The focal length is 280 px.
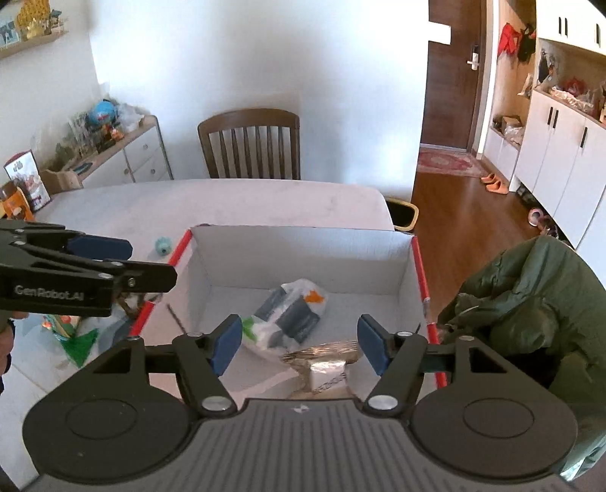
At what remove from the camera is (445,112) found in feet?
7.682

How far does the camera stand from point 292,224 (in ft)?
1.679

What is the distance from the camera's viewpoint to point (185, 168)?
4.586 ft

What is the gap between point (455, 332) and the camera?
0.610 m

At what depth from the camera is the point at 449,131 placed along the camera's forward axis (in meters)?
2.462

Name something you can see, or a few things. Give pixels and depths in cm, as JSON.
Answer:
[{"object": "small teal roll", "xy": [163, 245], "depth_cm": 46.3}, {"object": "white plastic packet", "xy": [288, 318], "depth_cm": 31.7}, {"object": "wooden chair", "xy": [245, 144], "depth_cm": 118.8}, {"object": "open cardboard box", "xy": [303, 242], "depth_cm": 33.9}, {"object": "green jacket", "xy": [522, 302], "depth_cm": 46.2}, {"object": "crinkled gold-and-silver foil pouch", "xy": [325, 365], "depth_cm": 26.4}]

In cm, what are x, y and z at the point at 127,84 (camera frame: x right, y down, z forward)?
(-89.3, -86.3, 106.3)

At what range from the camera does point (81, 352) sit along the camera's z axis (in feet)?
1.039

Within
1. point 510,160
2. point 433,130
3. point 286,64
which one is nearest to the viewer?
point 286,64

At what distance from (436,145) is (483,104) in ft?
2.354

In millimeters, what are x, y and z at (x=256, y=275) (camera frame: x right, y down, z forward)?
(-60, 31, 382)

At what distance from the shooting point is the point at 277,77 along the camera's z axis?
104.7 cm

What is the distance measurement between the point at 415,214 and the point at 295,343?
3.624 feet

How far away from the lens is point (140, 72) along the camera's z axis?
1.023 metres

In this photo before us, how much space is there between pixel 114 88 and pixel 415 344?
168.0 cm

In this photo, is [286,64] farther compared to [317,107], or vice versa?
[317,107]

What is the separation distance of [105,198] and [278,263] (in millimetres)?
644

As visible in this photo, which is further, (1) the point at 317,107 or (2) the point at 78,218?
(1) the point at 317,107
